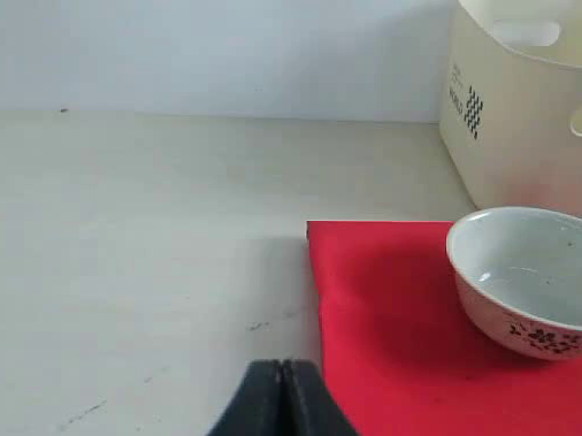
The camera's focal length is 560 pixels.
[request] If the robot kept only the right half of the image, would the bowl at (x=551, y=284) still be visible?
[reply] yes
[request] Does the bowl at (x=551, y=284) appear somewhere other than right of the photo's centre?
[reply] no
